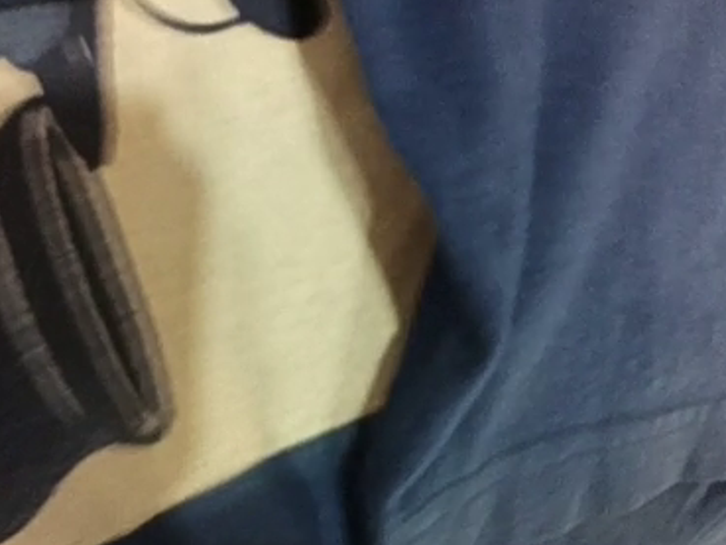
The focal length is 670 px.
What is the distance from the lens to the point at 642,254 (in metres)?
0.14

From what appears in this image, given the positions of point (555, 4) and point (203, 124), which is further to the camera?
point (555, 4)

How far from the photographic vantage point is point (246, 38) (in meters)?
0.09

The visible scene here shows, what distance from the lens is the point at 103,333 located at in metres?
0.08

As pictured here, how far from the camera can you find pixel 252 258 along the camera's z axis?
0.303 feet

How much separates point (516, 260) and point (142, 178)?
0.202 ft

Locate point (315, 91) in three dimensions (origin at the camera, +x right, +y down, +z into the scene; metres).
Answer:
(-0.006, -0.026, 0.093)

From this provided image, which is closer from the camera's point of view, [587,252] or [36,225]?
[36,225]

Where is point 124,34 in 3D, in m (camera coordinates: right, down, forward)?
(-0.030, -0.031, 0.078)

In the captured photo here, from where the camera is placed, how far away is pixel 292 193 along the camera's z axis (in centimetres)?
9.4

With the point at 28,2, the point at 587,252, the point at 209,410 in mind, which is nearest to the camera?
the point at 28,2

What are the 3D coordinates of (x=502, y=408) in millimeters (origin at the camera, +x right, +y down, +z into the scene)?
(26, 25, 122)

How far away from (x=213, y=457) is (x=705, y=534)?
166 mm

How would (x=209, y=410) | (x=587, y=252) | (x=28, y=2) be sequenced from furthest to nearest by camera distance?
(x=587, y=252)
(x=209, y=410)
(x=28, y=2)

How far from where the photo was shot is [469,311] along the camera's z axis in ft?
0.35

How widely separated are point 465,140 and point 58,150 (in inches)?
2.34

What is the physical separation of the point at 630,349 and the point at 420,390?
6.0 centimetres

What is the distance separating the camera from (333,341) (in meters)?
0.10

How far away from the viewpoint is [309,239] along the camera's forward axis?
96mm

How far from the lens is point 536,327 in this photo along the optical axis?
121mm

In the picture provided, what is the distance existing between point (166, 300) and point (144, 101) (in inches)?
1.04

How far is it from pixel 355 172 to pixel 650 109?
7.1 cm

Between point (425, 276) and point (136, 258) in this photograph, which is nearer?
point (136, 258)
